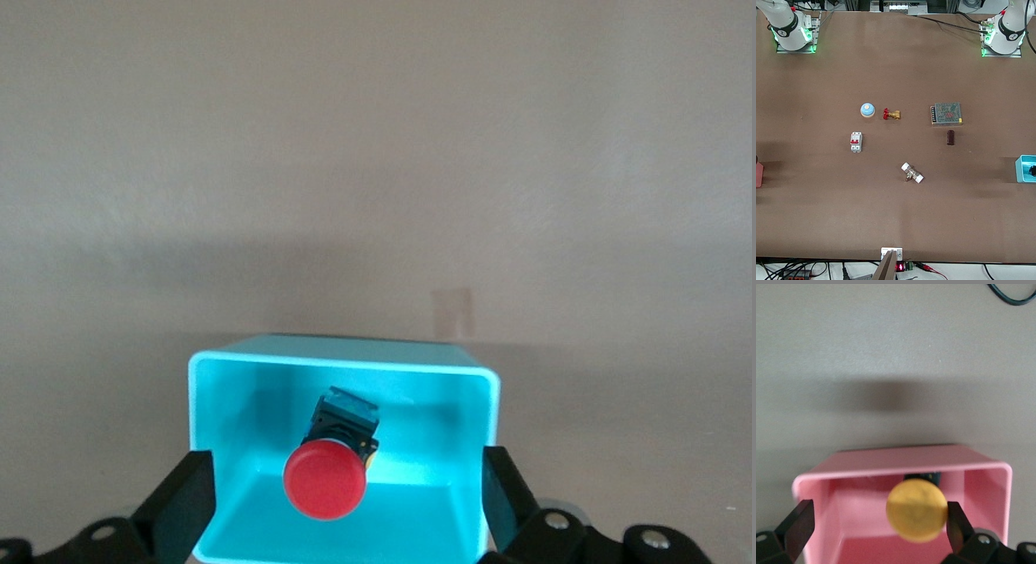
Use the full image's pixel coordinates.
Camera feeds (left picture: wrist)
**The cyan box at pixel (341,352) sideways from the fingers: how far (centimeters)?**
Left by 1 centimeter.

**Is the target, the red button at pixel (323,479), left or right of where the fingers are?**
Left.

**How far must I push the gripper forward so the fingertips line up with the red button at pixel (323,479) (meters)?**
0.05 meters.

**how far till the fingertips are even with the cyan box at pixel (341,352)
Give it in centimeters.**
8 centimeters.

